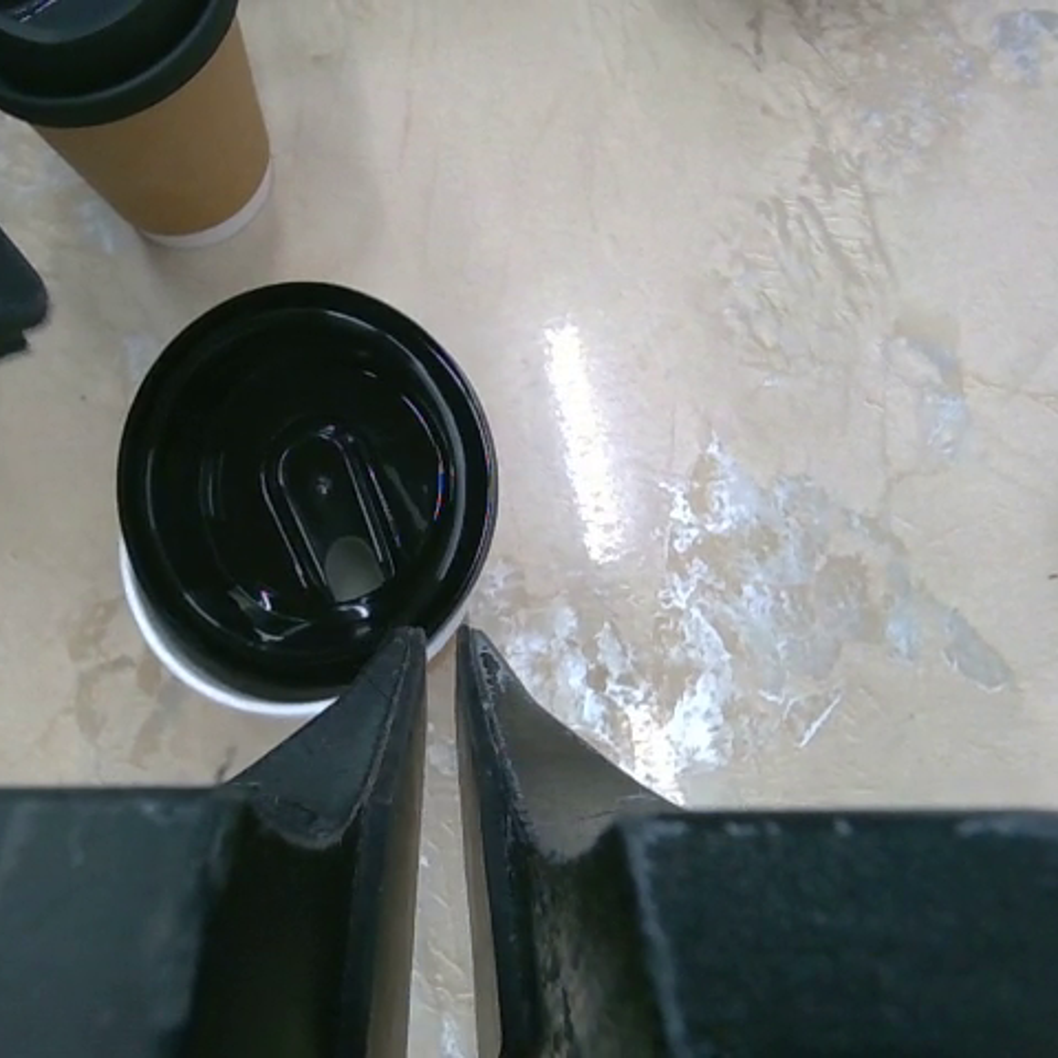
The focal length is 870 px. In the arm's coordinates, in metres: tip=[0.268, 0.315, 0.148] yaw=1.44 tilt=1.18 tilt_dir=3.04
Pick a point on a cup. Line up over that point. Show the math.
Cup: pixel (135, 87)
Going straight down, the gripper lands at: (436, 646)
Error right in the image ≈ -0.090 m
Error up in the image ≈ 0.169 m
Image right, in the arm's axes = (cos(yaw), sin(yaw)) = (cos(1.44), sin(1.44)) = (0.130, 0.991)
Image up, in the arm's axes = (-sin(yaw), cos(yaw)) = (-0.991, 0.130)
Move = error right × image right + error up × image up = -0.090 × (0.130, 0.991) + 0.169 × (-0.991, 0.130) = (-0.179, -0.067) m
Goal = tip + move = (0.268, 0.315) + (-0.179, -0.067) = (0.089, 0.248) m
Distance to move = √((-0.179)² + (-0.067)²) = 0.191 m
Lined up before the move (within 0.02 m)? 0.191 ≥ 0.02, so no
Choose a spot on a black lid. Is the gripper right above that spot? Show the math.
Black lid: pixel (307, 461)
Going straight down, the gripper lands at: (436, 646)
Error right in the image ≈ -0.033 m
Error up in the image ≈ 0.049 m
Image right, in the arm's axes = (cos(yaw), sin(yaw)) = (cos(1.44), sin(1.44)) = (0.130, 0.991)
Image up, in the arm's axes = (-sin(yaw), cos(yaw)) = (-0.991, 0.130)
Move = error right × image right + error up × image up = -0.033 × (0.130, 0.991) + 0.049 × (-0.991, 0.130) = (-0.053, -0.026) m
Goal = tip + move = (0.268, 0.315) + (-0.053, -0.026) = (0.215, 0.289) m
Distance to move = √((-0.053)² + (-0.026)²) = 0.059 m
Lined up (within 0.02 m)? 0.059 ≥ 0.02, so no
